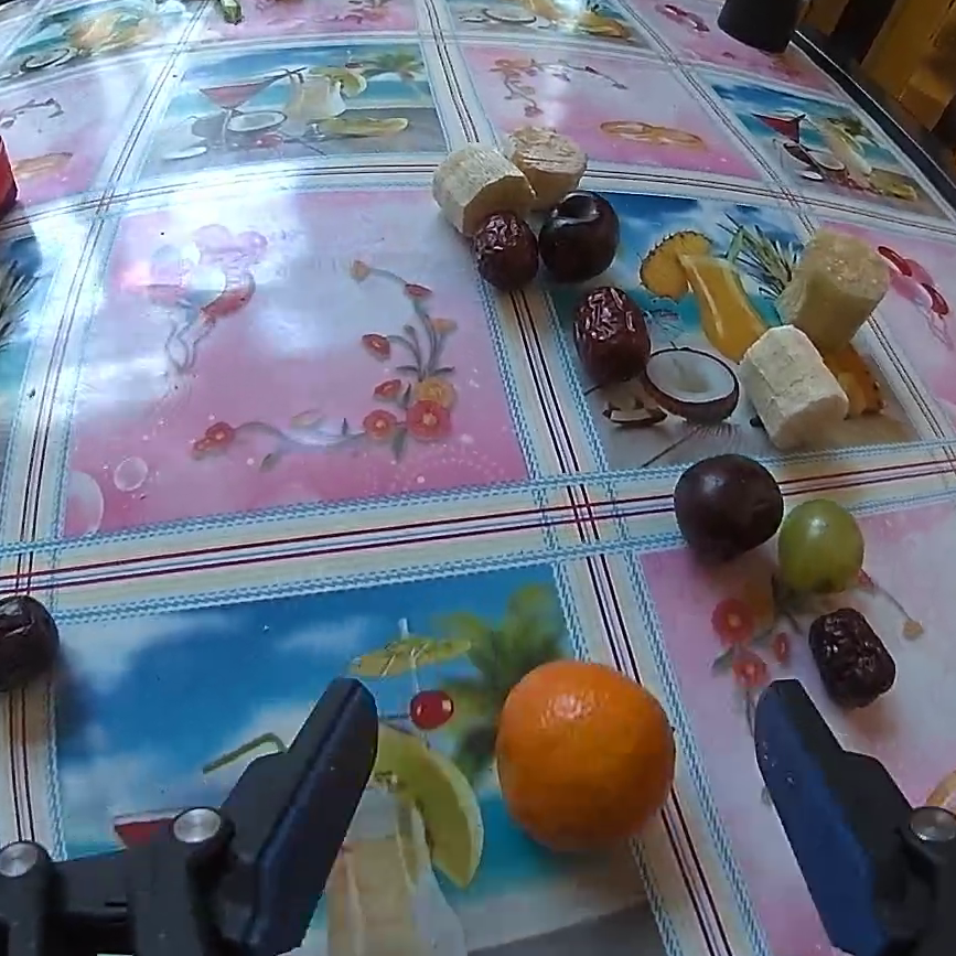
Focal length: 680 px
If you rotated this photo by 180 degrees, would the small fruit seen at (822, 538) be the lower of the two, compared with the orange seen at (588, 753)? yes
In image pixels, stepping by dx = x of the small fruit seen at (822, 538) minus x of the orange seen at (588, 753) moves you which way, right or left? right
From the camera's view, does putting your hand on the right side of the small fruit seen at (822, 538) and pushing move the small fruit seen at (822, 538) toward the orange seen at (588, 753)? yes
If this scene were split into depth-ordered layers for compositing, would the layer for the small fruit seen at (822, 538) sit below the layer for the orange seen at (588, 753)? yes
With only the camera's flash lighting them and equally reflective surfaces, which should I tell someone will look dimmer, the orange seen at (588, 753) or the small fruit seen at (822, 538)? the small fruit
